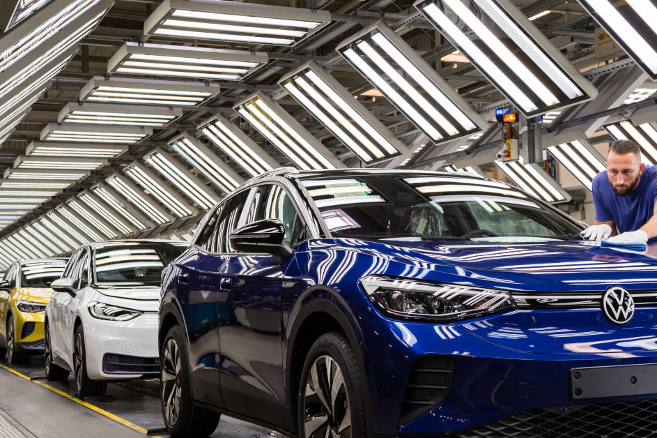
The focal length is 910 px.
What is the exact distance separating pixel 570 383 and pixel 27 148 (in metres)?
20.4

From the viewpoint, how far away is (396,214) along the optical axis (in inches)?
188

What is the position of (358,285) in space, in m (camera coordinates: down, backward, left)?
(0.28, -3.79, -0.12)

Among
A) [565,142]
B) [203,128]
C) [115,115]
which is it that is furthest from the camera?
[203,128]

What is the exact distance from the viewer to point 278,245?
183 inches

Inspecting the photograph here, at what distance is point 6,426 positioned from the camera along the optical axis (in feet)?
25.4

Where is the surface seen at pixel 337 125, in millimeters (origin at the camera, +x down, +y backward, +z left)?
(-1646, -16159, -161)

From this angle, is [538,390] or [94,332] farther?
[94,332]

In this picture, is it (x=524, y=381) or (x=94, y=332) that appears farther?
(x=94, y=332)

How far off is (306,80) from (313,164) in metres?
3.02

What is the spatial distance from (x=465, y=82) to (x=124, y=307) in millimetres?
11680

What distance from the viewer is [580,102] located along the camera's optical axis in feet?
36.6

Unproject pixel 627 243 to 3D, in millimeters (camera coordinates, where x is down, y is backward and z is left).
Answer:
(115, -4340, -1434)

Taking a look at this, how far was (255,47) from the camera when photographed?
52.9 ft

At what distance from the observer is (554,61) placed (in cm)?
1090

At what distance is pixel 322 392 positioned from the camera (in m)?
4.13

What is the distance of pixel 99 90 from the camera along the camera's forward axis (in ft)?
51.6

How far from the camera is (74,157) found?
76.1 feet

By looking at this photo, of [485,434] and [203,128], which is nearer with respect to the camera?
[485,434]

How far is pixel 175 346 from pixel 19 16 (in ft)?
10.9

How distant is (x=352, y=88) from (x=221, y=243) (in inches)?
524

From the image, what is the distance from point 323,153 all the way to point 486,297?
48.1 feet

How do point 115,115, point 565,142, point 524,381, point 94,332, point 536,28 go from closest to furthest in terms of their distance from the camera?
point 524,381 → point 94,332 → point 536,28 → point 565,142 → point 115,115
